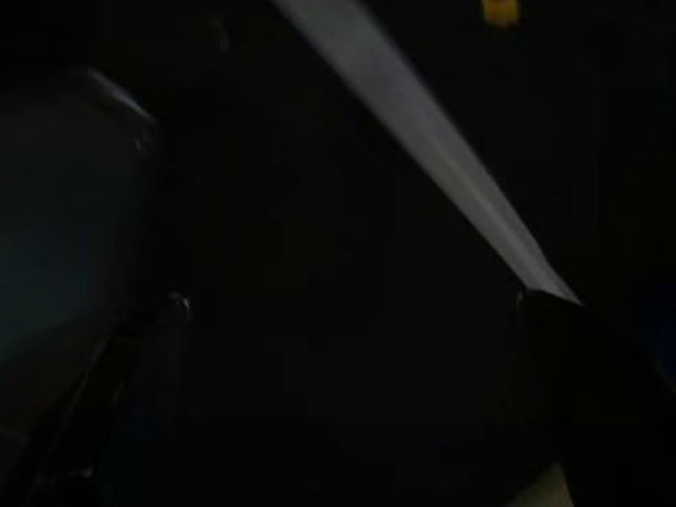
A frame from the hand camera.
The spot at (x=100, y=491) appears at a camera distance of 68 millimetres.
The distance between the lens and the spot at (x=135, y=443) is 78 millimetres.
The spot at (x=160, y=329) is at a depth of 96 millimetres.
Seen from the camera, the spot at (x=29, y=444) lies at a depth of 70 millimetres.
